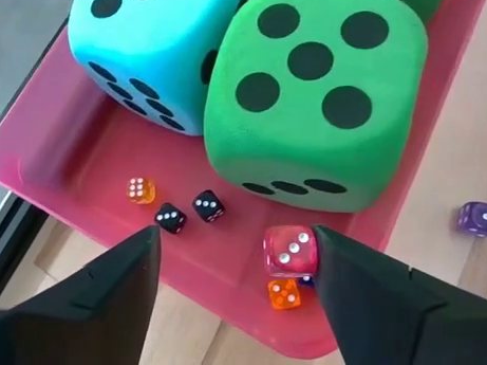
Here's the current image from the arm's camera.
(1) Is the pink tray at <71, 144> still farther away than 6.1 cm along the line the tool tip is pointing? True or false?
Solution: true
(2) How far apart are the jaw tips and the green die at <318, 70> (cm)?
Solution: 6.9 cm away.
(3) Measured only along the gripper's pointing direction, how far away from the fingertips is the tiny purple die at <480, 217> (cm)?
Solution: 4.7 cm from the fingertips.
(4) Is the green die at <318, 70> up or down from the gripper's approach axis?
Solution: Move up.
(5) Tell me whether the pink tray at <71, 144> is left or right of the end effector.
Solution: left
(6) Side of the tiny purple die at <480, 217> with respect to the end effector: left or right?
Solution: Hmm, right.
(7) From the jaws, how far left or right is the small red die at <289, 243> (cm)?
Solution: Roughly 1.5 cm right.
